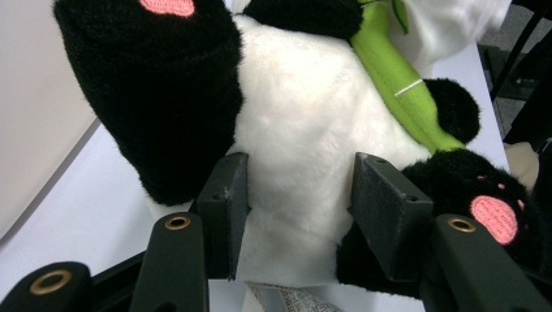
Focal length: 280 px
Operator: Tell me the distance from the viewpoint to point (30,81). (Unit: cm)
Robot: Somewhere near 16.9 centimeters.
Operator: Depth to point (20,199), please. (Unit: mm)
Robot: Around 182 millimeters.
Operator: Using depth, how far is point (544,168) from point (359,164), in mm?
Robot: About 368 millimeters.
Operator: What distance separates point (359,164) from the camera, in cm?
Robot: Looks like 9.3 centimeters.
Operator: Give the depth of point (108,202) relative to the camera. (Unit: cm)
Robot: Close to 19.8 centimeters.
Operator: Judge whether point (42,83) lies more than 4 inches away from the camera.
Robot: yep
